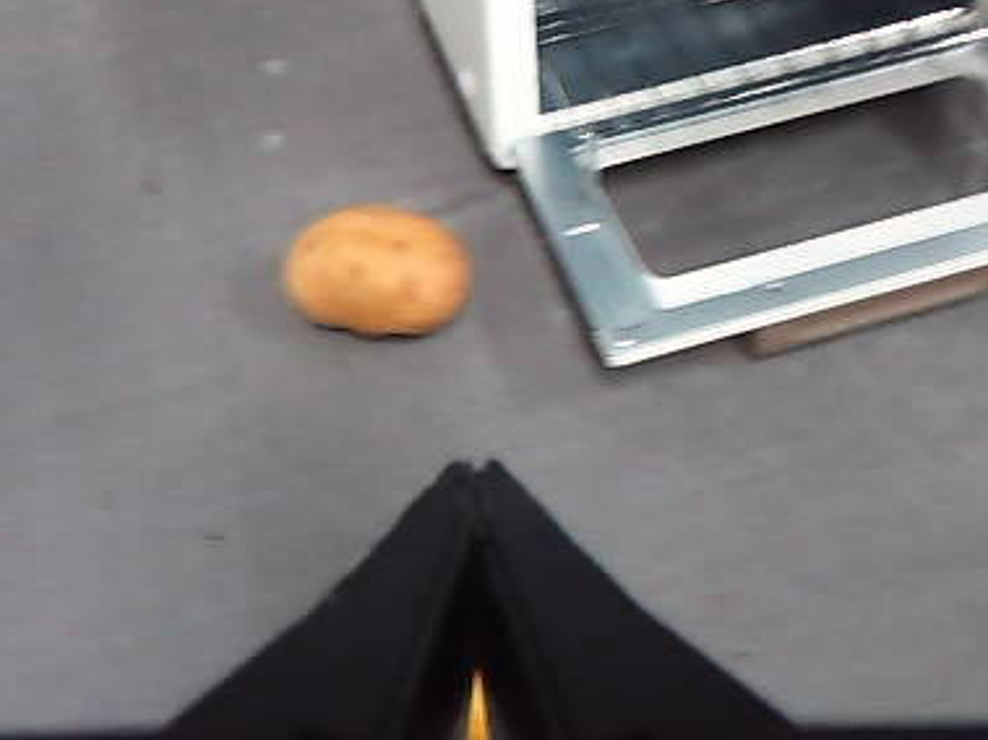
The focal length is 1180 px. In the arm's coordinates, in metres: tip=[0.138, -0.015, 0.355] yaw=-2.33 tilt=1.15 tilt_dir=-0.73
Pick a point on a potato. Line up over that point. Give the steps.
Potato: pixel (379, 274)
Where the gripper would land: below the picture
Offset right in the picture ≈ -0.065 m
Offset up in the picture ≈ 0.333 m
Picture right, in the arm's axes = (cos(yaw), sin(yaw)) = (cos(-2.33), sin(-2.33)) = (-0.688, -0.725)
Picture up, in the arm's axes = (-sin(yaw), cos(yaw)) = (0.725, -0.688)
Move = offset right · picture right + offset up · picture up = -0.065 · (-0.688, -0.725) + 0.333 · (0.725, -0.688) = (0.286, -0.182) m
New position = tip + move = (0.138, -0.015) + (0.286, -0.182) = (0.424, -0.197) m
Distance to move = √(0.286² + (-0.182)²) = 0.339 m
Lined up before moving (within 0.02 m)? 0.339 ≥ 0.02, so no
